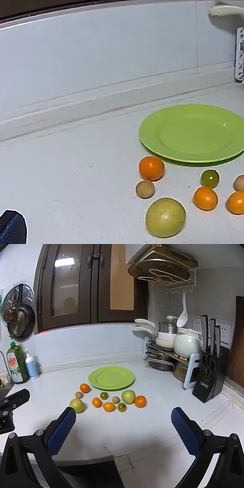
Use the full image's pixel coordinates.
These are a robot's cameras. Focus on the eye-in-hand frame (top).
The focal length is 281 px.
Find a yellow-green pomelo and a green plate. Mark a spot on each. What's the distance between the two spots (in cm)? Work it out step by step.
Yellow-green pomelo: at (165, 218), depth ≈ 32.5 cm
Green plate: at (195, 133), depth ≈ 55.5 cm
Offset in the image plane ≈ 12.8 cm
Depth offset = 55.5 - 32.5 = 23.0 cm
Straight-line distance = √(offset in the image plane² + depth offset²) = √(12.8² + 23.0²) = 26.3 cm
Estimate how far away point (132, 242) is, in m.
0.343
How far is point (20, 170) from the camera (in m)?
0.492
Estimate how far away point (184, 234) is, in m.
0.346
